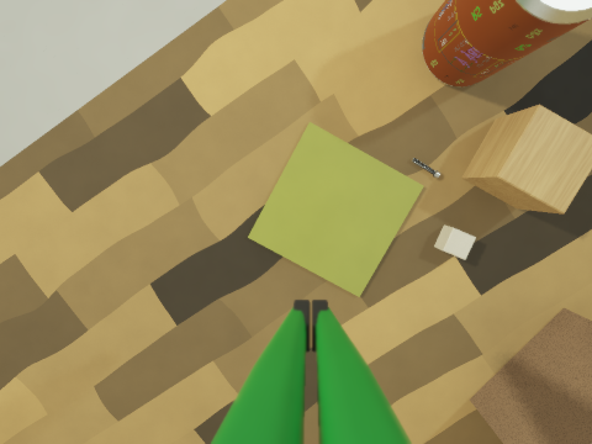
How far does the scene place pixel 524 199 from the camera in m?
0.257

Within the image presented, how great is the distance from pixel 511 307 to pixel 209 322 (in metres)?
0.269

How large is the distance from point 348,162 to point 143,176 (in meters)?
0.174

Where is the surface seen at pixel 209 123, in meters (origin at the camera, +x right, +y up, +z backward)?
(-0.073, 0.082, -0.294)

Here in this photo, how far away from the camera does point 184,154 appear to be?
0.298 m

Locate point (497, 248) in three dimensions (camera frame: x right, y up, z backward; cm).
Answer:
(17.6, -2.3, -30.2)

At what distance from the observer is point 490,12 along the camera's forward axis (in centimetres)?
18.9

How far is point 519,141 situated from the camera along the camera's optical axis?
237 millimetres

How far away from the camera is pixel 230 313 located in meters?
0.312

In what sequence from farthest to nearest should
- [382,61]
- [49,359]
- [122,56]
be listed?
[122,56] → [49,359] → [382,61]

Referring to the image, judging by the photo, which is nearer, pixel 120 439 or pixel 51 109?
pixel 120 439

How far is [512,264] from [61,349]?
0.408m

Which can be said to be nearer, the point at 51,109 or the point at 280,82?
the point at 280,82

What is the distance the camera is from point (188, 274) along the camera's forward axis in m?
0.309

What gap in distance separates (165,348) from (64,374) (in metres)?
0.096

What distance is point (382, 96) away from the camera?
0.290m

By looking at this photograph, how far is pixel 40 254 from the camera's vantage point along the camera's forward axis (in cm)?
30.9
